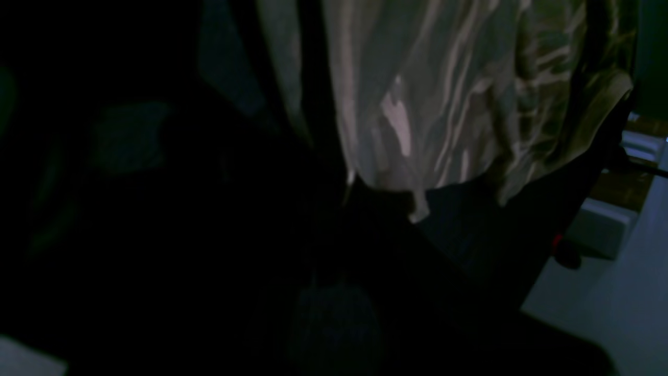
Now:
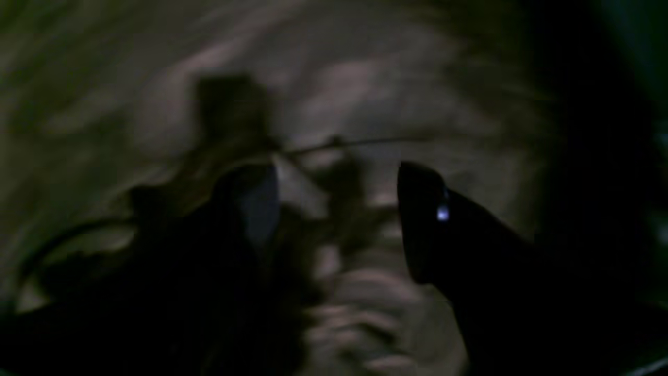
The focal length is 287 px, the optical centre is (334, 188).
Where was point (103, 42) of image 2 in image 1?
out of view
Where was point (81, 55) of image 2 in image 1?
out of view
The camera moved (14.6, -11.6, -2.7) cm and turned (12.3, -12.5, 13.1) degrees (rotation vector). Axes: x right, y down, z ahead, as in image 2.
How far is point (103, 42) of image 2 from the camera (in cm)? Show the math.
Match in image 1: out of view, so can't triangulate
Estimated depth ≈ 12.6 cm
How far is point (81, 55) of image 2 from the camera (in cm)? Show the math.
Match in image 1: out of view, so can't triangulate
Estimated depth ≈ 12.1 cm
